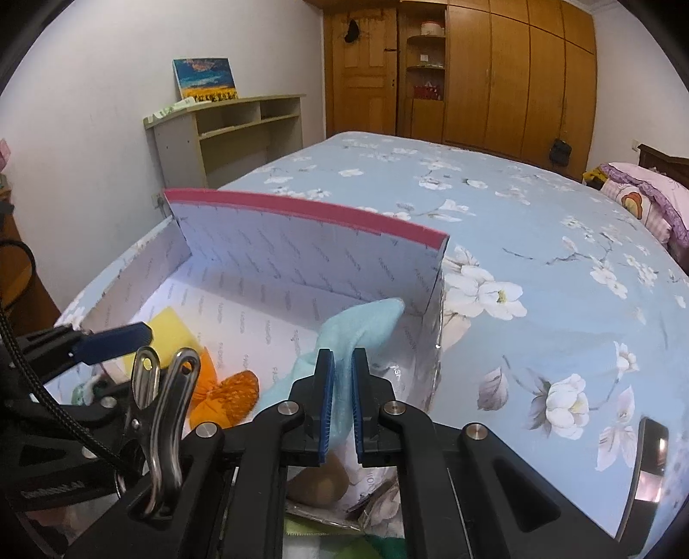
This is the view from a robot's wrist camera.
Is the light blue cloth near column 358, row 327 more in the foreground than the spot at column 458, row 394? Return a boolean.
True
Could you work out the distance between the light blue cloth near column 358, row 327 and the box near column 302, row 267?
Around 11.0 centimetres.
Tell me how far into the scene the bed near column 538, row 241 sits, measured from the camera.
Around 35.4 centimetres.
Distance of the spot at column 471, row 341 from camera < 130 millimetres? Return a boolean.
False
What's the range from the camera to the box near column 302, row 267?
Around 23.0 centimetres.
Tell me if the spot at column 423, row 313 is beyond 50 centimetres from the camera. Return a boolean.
False
